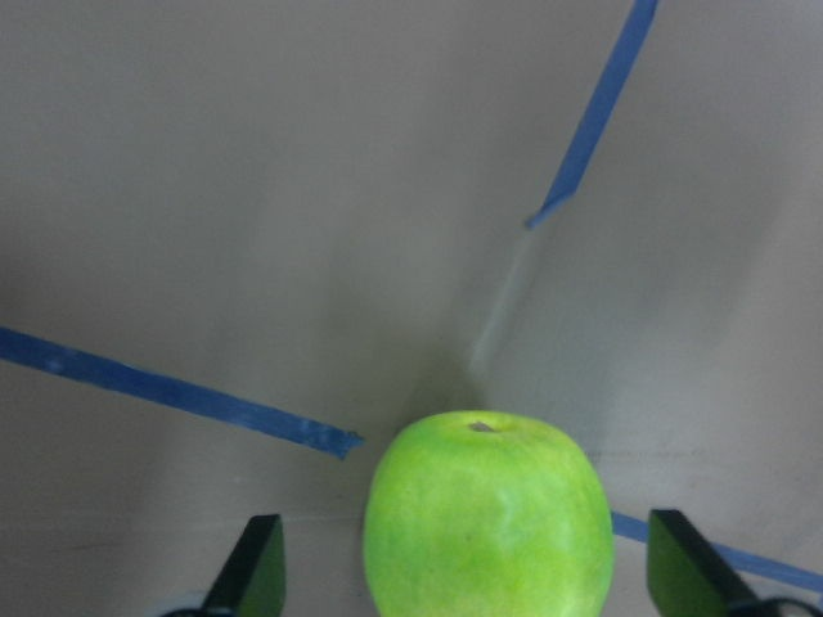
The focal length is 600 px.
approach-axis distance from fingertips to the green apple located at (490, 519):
1.0 centimeters
